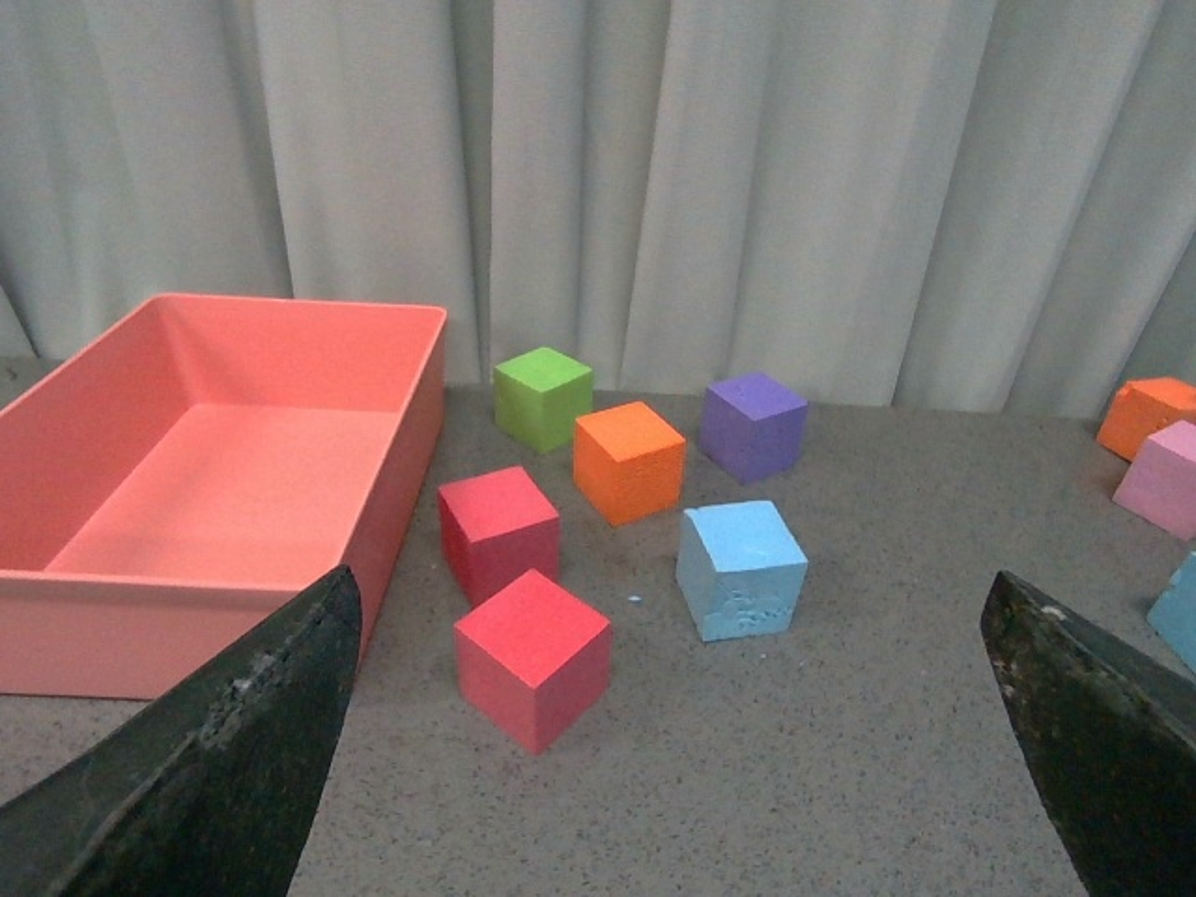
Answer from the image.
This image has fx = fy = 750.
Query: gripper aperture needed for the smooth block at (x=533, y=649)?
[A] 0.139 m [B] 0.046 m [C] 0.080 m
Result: [C]
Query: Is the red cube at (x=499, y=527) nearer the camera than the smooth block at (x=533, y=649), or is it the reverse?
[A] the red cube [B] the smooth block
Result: [B]
